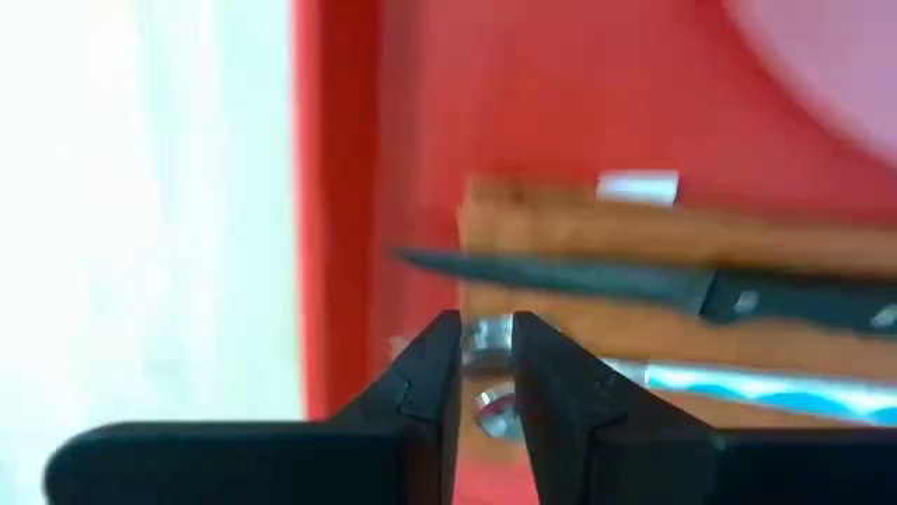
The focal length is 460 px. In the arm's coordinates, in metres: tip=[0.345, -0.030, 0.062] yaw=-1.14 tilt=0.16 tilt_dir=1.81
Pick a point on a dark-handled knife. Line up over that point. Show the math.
Dark-handled knife: at (562, 278)
Where the gripper would land: (504, 271)
Offset right in the picture ~ 0.020 m
Offset up in the picture ~ 0.000 m
Picture right, in the arm's axes = (cos(yaw), sin(yaw)) = (cos(-1.14), sin(-1.14)) = (0.418, -0.909)
Picture up, in the arm's axes = (-sin(yaw), cos(yaw)) = (0.909, 0.418)
Move = offset right * picture right + offset up * picture up = 0.020 * (0.418, -0.909) + 0.000 * (0.909, 0.418) = (0.008, -0.018) m
Target = tip + move = (0.345, -0.030) + (0.008, -0.018) = (0.353, -0.048) m
Length of the move = sqrt(0.008**2 + (-0.018)**2) = 0.01970 m
Already lined up (within 0.02 m)? 0.01970 < 0.02, so yes
